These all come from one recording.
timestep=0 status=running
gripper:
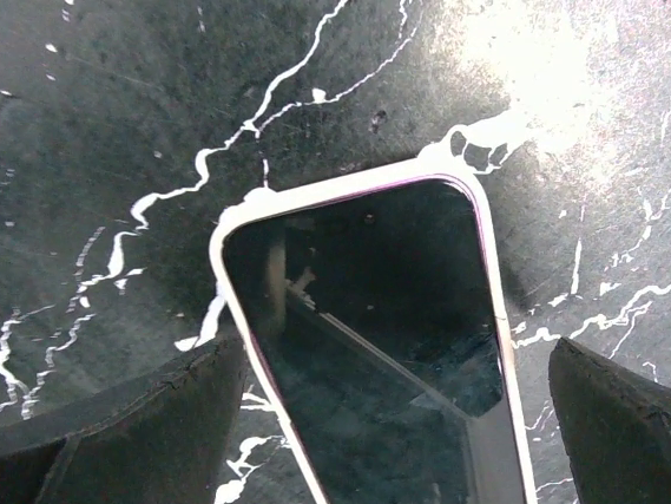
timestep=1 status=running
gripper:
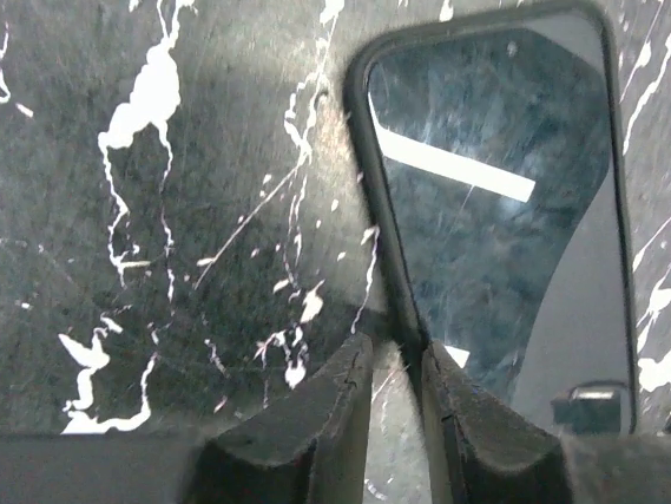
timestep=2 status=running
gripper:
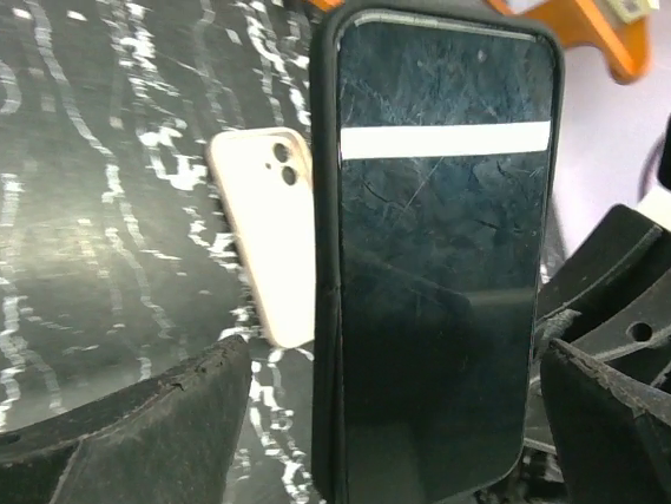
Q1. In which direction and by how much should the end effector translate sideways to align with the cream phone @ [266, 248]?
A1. 9.2 cm left.

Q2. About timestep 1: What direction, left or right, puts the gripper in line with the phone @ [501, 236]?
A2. Right.

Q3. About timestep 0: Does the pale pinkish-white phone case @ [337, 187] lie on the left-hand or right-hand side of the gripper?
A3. Left.

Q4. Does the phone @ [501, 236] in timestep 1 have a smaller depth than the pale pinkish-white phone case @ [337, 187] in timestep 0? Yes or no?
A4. No.

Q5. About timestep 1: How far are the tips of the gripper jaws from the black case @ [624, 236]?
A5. Approximately 8.5 cm.

